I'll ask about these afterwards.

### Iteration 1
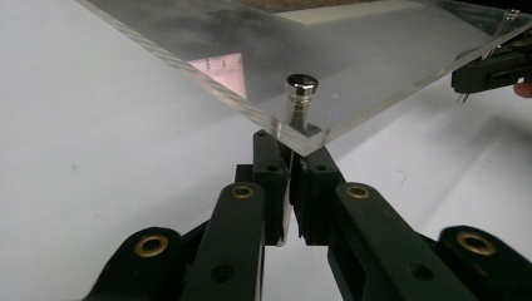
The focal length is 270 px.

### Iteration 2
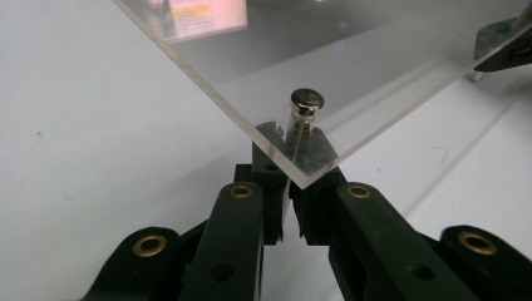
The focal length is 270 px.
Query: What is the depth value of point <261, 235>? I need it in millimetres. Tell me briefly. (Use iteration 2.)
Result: Along the camera's viewing axis, point <261, 235> is 64 mm out.
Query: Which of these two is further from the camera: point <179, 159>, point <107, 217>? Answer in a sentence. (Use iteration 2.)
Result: Between point <107, 217> and point <179, 159>, the one that lies farther from the camera is point <179, 159>.
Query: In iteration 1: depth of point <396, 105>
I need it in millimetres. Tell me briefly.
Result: The distance between the lens and point <396, 105> is 259 mm.
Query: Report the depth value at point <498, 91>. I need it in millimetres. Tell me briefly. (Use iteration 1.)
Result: The image puts point <498, 91> at a depth of 330 mm.
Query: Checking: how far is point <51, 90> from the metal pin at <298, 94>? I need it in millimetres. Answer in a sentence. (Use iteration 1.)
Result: The actual distance between point <51, 90> and the metal pin at <298, 94> is close to 185 mm.
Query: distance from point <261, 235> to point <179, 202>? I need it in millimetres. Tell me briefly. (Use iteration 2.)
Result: From point <261, 235> to point <179, 202> it is 63 mm.
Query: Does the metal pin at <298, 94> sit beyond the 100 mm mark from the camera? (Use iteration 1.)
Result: Nope.
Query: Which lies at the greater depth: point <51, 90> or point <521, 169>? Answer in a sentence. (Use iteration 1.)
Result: Looking at point <51, 90> and point <521, 169>, the one further back is point <521, 169>.
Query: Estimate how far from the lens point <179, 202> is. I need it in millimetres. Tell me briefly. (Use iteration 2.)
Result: Point <179, 202> appears at a camera distance of 115 mm.
